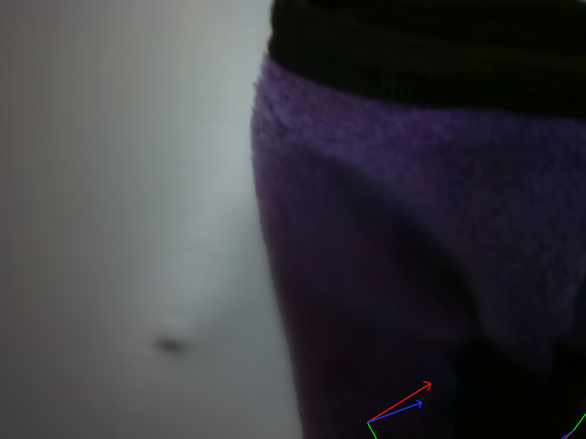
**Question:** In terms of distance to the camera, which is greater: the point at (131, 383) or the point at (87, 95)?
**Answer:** The point at (131, 383) sits farther back.

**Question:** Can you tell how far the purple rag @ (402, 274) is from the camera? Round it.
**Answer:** 5 inches.

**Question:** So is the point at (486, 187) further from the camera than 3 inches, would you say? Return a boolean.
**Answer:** True

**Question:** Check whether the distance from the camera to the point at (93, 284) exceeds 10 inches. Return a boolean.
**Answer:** False

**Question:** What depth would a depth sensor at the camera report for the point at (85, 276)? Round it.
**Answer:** I'd estimate 5 inches.

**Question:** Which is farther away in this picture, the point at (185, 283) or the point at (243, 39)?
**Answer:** I'd go with the point at (185, 283).

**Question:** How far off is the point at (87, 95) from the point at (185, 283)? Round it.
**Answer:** Straight line: 2 inches.

